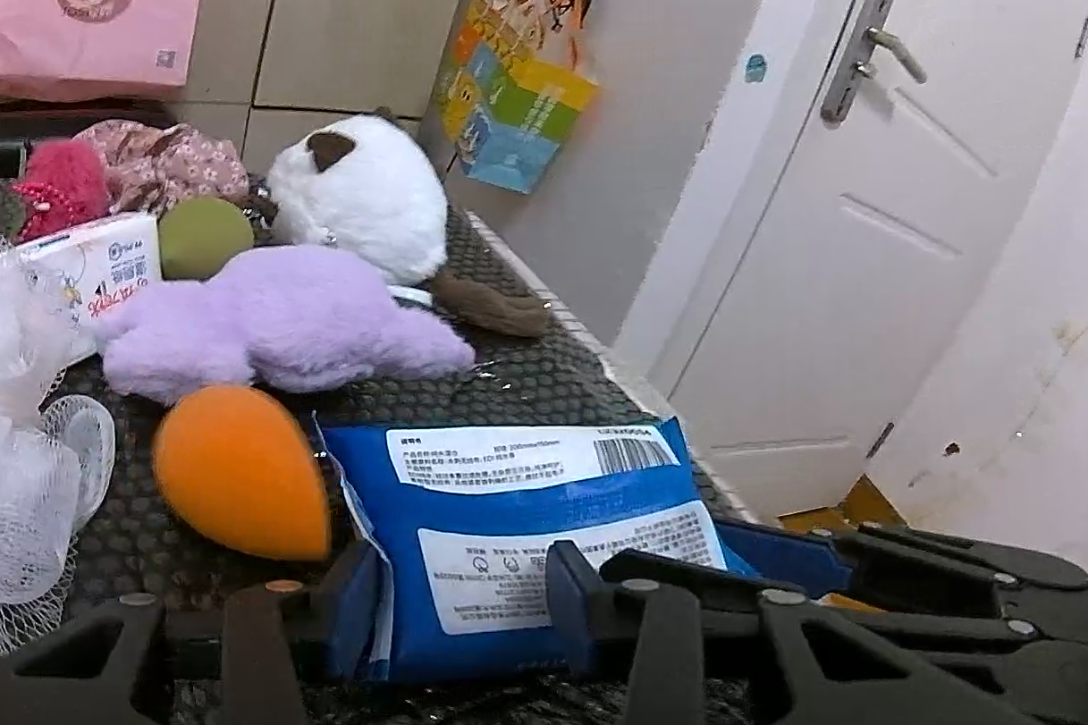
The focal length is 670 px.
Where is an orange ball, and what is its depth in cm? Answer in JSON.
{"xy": [234, 464], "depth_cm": 15.6}
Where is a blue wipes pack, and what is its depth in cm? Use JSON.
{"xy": [462, 509], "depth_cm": 16.9}
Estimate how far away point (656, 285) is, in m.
0.794
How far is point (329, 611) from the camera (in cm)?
10.5
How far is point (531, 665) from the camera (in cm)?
15.4
